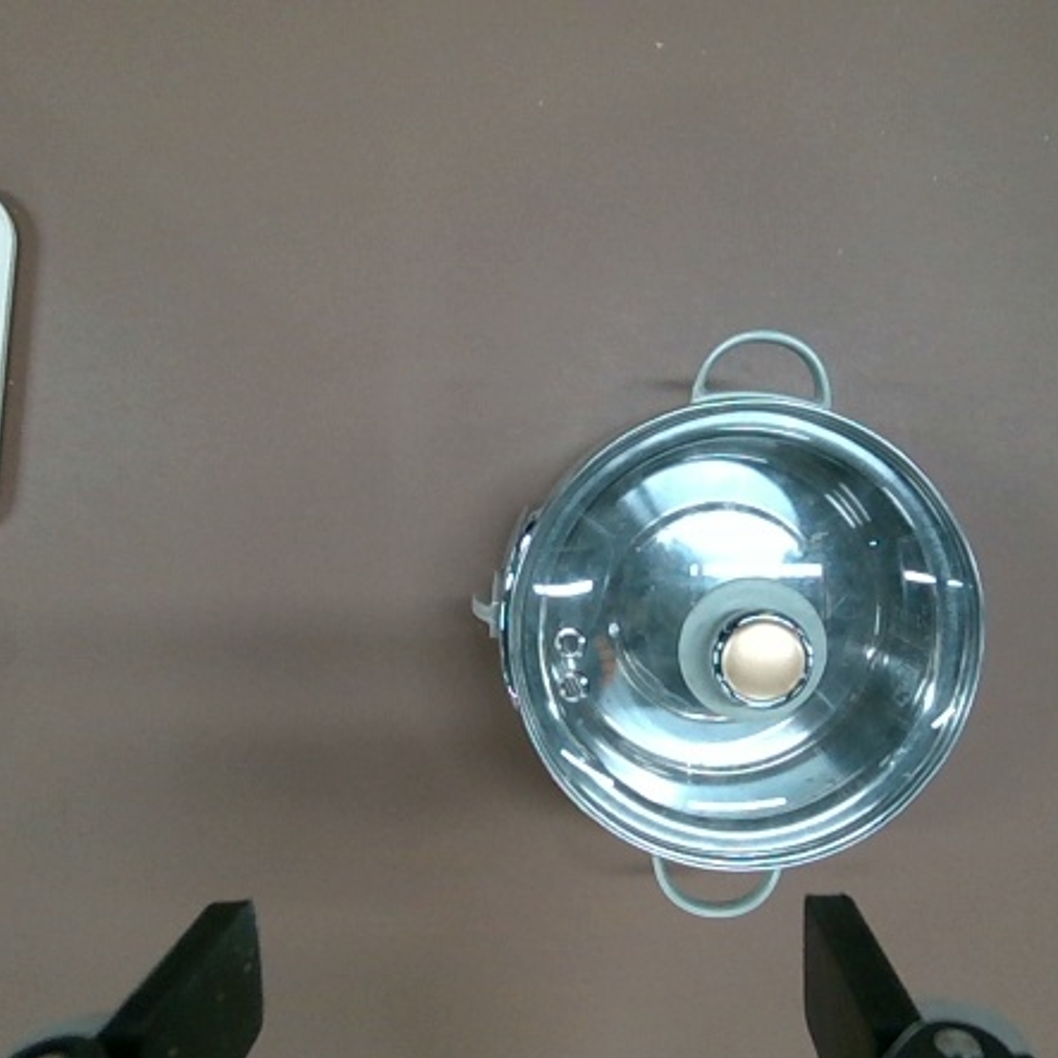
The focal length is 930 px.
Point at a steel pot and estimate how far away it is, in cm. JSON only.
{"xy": [734, 614], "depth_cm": 43.5}
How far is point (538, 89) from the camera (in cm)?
57.0
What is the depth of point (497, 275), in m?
0.580
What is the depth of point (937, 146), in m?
0.573
